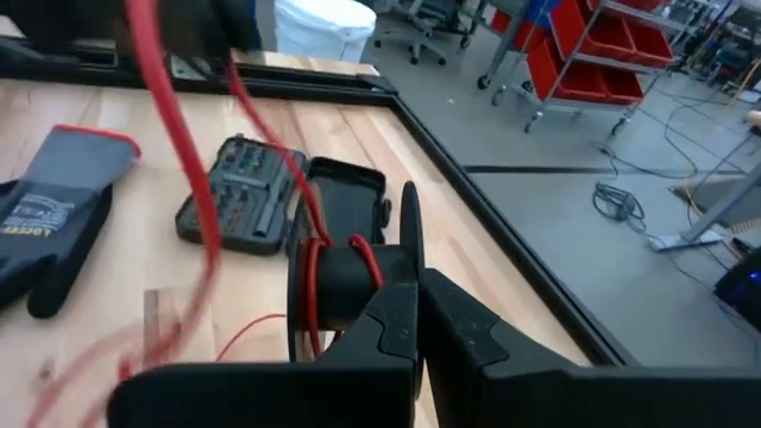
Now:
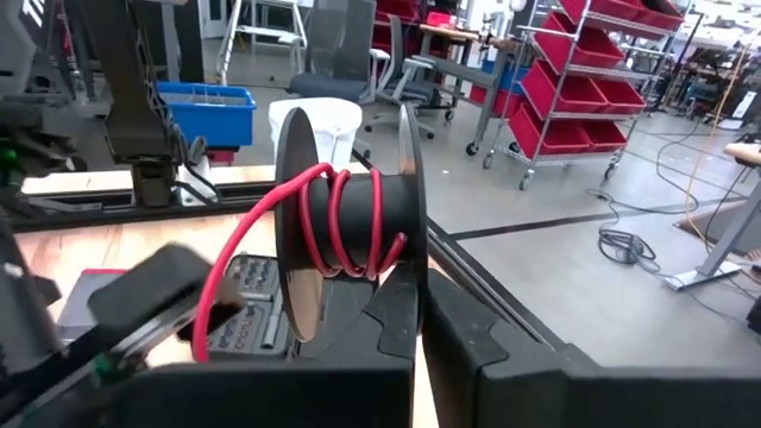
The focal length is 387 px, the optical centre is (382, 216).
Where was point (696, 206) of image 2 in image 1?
[694, 173]
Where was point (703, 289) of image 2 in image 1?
[682, 253]
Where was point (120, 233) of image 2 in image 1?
[100, 96]
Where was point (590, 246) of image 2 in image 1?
[583, 198]
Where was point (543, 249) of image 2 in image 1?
[538, 194]
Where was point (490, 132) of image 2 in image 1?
[505, 67]
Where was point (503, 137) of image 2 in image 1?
[518, 74]
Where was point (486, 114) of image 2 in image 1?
[505, 46]
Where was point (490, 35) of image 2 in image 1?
out of view
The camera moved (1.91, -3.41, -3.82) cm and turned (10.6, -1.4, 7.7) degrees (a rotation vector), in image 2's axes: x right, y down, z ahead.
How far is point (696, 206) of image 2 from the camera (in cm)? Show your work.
Match in image 1: (694, 173)
Lens distortion: small
Without the rotation = (694, 173) rotated by (-10.6, 1.4, -7.7) degrees = (702, 202)
Disparity in x = 702 - 696 = 6 px, too small to triangulate
Depth by eye ≈ 323.3 cm
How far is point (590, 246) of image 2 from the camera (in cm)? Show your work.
Match in image 1: (583, 198)
Lens distortion: small
Without the rotation = (583, 198) rotated by (-10.6, 1.4, -7.7) degrees = (596, 242)
Disparity in x = 596 - 590 = 6 px, too small to triangulate
Depth by eye ≈ 235.6 cm
